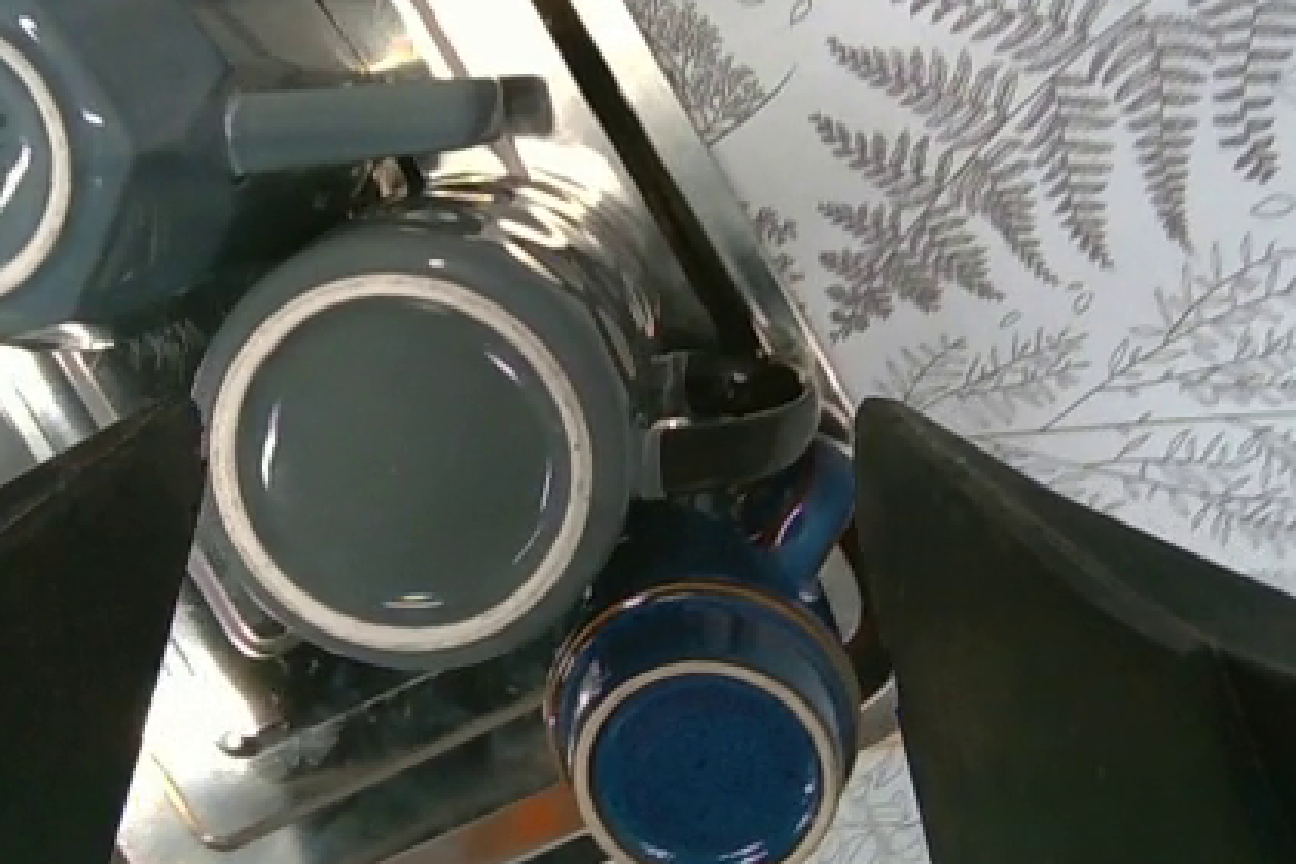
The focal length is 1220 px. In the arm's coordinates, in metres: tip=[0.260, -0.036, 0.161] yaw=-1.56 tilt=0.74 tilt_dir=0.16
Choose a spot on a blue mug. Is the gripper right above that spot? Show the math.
Blue mug: at (702, 695)
Spot straight below the gripper: (581, 322)
Error right in the picture ~ 0.022 m
Error up in the picture ~ -0.070 m
Picture right, in the arm's axes = (cos(yaw), sin(yaw)) = (cos(-1.56), sin(-1.56)) = (0.011, -1.000)
Picture up, in the arm's axes = (-sin(yaw), cos(yaw)) = (1.000, 0.011)
Move = error right * picture right + error up * picture up = 0.022 * (0.011, -1.000) + (-0.070) * (1.000, 0.011) = (-0.070, -0.023) m
Goal = tip + move = (0.260, -0.036) + (-0.070, -0.023) = (0.190, -0.059) m
Length of the move = sqrt((-0.070)**2 + (-0.023)**2) = 0.074 m
Lined up (within 0.02 m)? 0.074 >= 0.02, so no
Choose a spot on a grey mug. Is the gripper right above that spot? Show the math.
Grey mug: at (63, 134)
Spot straight below the gripper: (581, 322)
Error right in the picture ~ -0.079 m
Error up in the picture ~ 0.035 m
Picture right, in the arm's axes = (cos(yaw), sin(yaw)) = (cos(-1.56), sin(-1.56)) = (0.011, -1.000)
Picture up, in the arm's axes = (-sin(yaw), cos(yaw)) = (1.000, 0.011)
Move = error right * picture right + error up * picture up = -0.079 * (0.011, -1.000) + 0.035 * (1.000, 0.011) = (0.034, 0.079) m
Goal = tip + move = (0.260, -0.036) + (0.034, 0.079) = (0.294, 0.043) m
Length of the move = sqrt(0.034**2 + 0.079**2) = 0.086 m
Lined up (within 0.02 m)? 0.086 >= 0.02, so no
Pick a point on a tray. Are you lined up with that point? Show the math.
Tray: at (331, 810)
Spot straight below the gripper: (581, 322)
Error right in the picture ~ -0.078 m
Error up in the picture ~ -0.153 m
Picture right, in the arm's axes = (cos(yaw), sin(yaw)) = (cos(-1.56), sin(-1.56)) = (0.011, -1.000)
Picture up, in the arm's axes = (-sin(yaw), cos(yaw)) = (1.000, 0.011)
Move = error right * picture right + error up * picture up = -0.078 * (0.011, -1.000) + (-0.153) * (1.000, 0.011) = (-0.154, 0.076) m
Goal = tip + move = (0.260, -0.036) + (-0.154, 0.076) = (0.106, 0.040) m
Length of the move = sqrt((-0.154)**2 + 0.076**2) = 0.172 m
Lined up (within 0.02 m)? 0.172 >= 0.02, so no
